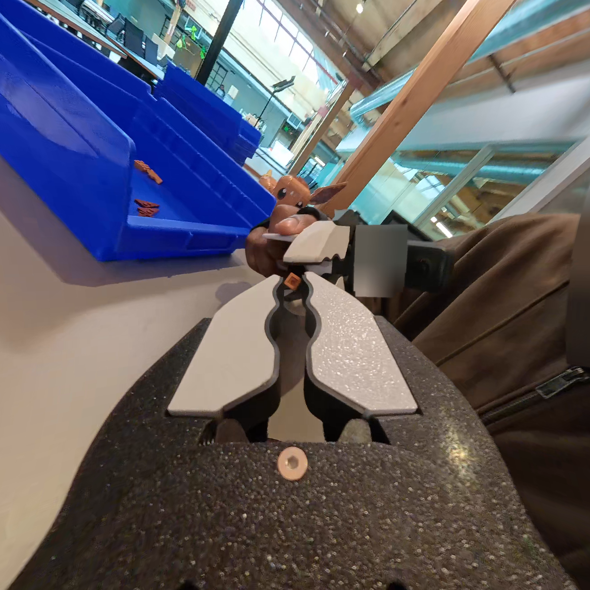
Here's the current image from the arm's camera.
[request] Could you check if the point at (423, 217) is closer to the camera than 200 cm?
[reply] Nope
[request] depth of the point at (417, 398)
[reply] 7 cm
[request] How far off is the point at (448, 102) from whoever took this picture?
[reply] 376 cm
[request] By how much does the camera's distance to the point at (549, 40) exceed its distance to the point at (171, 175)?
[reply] 205 cm
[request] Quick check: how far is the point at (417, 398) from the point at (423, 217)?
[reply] 339 cm
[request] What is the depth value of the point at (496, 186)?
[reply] 368 cm
